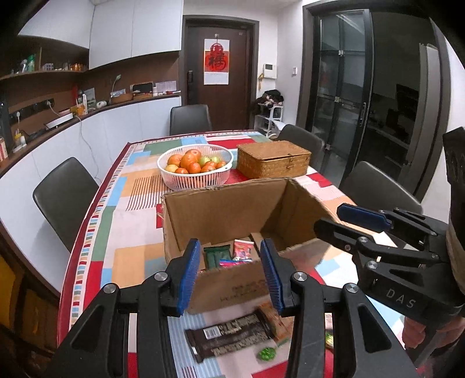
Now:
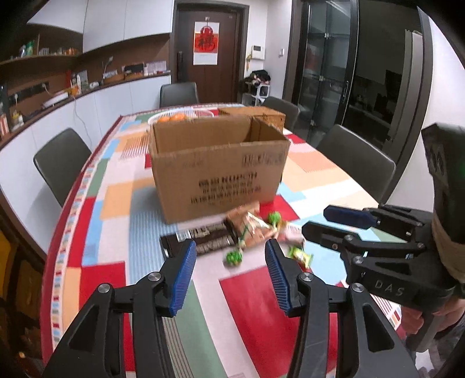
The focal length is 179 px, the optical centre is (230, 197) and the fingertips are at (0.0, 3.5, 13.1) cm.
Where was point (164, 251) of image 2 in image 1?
[191, 348]
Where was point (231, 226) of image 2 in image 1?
[264, 318]
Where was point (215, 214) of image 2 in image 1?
[245, 302]
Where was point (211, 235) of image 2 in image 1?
[242, 331]
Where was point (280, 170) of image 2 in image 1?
[320, 256]
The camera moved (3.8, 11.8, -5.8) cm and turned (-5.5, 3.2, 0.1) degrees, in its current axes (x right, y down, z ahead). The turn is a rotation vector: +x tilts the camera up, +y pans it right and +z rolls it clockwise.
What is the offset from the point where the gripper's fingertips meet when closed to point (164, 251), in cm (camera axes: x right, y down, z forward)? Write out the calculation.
In image 1: (191, 348)
Lens distortion: too large to triangulate
Estimated depth ≈ 26.5 cm
Right of the camera ≈ -10.6 cm
Down from the camera ≈ 8.6 cm
From the fingertips = (right, down, depth) - fingertips = (-10.6, 8.6, 26.5) - (0.0, 3.5, 13.1) = (-10.6, 5.1, 13.4) cm
If I closed now, would that point be between the fingertips? no
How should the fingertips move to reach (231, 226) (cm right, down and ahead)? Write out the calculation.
In image 1: (264, 318)
Lens distortion: too large to triangulate
Estimated depth ≈ 31.2 cm
Right of the camera = (x - centre x) × depth / focal length = (231 - 230) × 31.2 / 179 = 0.2 cm
Down from the camera = (y - centre y) × depth / focal length = (226 - 197) × 31.2 / 179 = 5.1 cm
From the fingertips = (right, down, depth) - fingertips = (0.2, 5.1, 31.2) - (0.0, 3.5, 13.1) = (0.2, 1.6, 18.1) cm
If I closed now, would that point be between the fingertips? no
